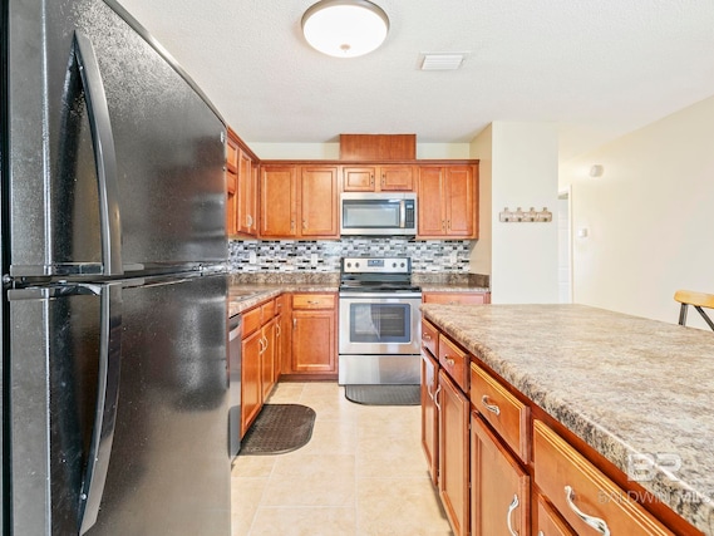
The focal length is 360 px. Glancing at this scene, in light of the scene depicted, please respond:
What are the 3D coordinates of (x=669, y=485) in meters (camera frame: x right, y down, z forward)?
(0.37, 0.26, 0.43)

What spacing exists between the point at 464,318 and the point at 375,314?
180 centimetres

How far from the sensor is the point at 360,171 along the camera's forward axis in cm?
354

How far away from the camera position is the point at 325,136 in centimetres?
360

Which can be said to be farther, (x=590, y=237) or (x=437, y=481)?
(x=590, y=237)

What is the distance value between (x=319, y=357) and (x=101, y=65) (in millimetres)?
2967

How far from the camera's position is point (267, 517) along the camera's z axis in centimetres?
160

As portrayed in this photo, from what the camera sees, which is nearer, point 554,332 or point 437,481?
point 554,332

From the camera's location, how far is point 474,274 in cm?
370

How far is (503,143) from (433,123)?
0.66 metres

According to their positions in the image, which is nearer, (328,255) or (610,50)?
(610,50)

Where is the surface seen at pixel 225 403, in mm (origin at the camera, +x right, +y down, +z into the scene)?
(-443, 456, 1193)

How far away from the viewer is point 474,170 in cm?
359

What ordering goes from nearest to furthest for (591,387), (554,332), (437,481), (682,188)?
(591,387) < (554,332) < (437,481) < (682,188)

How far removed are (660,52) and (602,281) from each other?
2535 mm

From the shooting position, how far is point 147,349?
72 cm

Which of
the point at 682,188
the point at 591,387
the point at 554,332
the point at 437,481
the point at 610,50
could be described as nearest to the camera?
the point at 591,387

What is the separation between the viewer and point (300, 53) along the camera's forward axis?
6.96 feet

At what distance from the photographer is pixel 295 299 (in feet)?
10.9

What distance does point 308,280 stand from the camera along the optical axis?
3879mm

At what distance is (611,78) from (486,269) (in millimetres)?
1687

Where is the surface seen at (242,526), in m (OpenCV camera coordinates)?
(-0.50, 1.13, 1.55)

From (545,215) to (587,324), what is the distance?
2.18 metres
